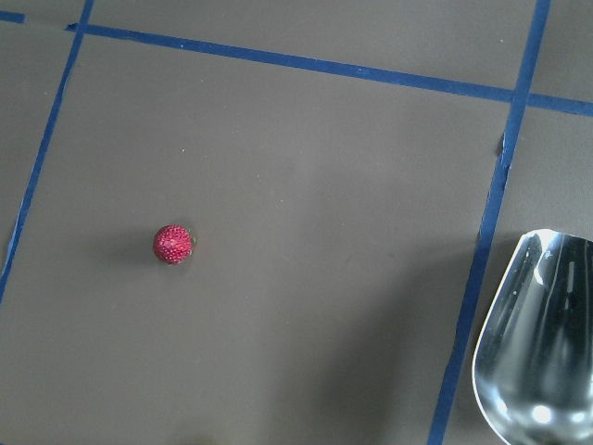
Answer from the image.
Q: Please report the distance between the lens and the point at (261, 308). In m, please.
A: I'd estimate 0.346 meters.
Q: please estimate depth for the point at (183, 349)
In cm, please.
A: I'd say 35.6 centimeters.
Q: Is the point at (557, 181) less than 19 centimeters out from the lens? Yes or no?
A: No.
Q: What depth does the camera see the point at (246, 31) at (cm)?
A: 37.5 centimeters or so.
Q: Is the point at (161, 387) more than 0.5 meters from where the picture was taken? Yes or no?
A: No.
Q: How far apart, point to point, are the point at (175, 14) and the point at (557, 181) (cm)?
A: Roughly 35.0 centimeters in a straight line.
